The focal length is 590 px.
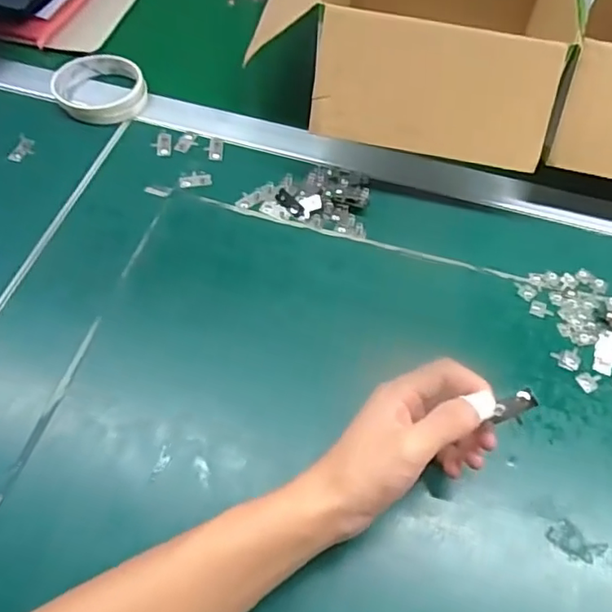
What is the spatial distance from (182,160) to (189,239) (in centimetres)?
9.8

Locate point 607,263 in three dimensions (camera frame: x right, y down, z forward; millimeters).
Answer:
(267, -38, 511)

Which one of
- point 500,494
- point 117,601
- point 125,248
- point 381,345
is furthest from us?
point 125,248

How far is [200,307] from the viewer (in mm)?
460

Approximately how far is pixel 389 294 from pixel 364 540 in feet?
0.60

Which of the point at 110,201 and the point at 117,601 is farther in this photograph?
the point at 110,201

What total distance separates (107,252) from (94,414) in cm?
14.1

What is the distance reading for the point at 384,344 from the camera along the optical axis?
45.2cm

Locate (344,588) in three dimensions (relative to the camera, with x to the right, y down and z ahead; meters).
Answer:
(0.024, 0.175, 0.372)

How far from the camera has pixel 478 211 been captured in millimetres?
544

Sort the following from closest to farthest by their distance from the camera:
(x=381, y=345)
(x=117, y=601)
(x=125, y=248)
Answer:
1. (x=117, y=601)
2. (x=381, y=345)
3. (x=125, y=248)

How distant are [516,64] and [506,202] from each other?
126 mm

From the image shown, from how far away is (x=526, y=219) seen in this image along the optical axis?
0.54m

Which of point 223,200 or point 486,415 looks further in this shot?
point 223,200

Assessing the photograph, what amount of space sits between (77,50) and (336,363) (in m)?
0.48

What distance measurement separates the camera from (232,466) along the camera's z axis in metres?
0.41

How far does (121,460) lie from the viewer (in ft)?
1.35

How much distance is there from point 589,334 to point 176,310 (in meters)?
0.33

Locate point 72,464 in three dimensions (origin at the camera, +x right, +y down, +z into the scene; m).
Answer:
(-0.159, 0.108, 0.410)

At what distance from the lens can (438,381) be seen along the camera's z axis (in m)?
0.36

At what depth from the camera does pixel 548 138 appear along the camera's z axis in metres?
0.50

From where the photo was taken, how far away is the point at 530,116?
1.579 feet

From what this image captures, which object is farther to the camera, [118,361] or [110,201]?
[110,201]
